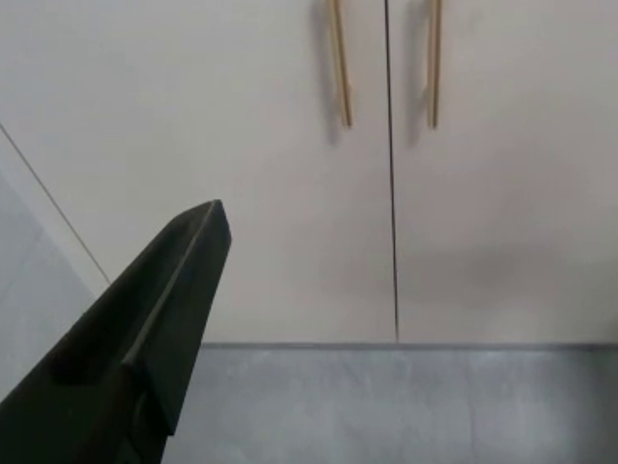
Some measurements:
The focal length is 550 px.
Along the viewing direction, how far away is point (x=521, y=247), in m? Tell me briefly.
In this image, the depth of point (x=521, y=247) is roughly 0.628 m.

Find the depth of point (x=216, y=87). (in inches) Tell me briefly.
From the lens, point (x=216, y=87) is about 20.2 in away.

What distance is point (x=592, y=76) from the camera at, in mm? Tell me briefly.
Measured from the camera, point (x=592, y=76) is 445 mm away.

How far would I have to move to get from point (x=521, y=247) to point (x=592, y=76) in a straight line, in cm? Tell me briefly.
The straight-line distance between point (x=521, y=247) and point (x=592, y=76) is 24.0 cm.

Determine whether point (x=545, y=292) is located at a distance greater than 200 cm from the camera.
Nope

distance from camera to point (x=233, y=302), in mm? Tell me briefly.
Looking through the camera, point (x=233, y=302) is about 785 mm away.

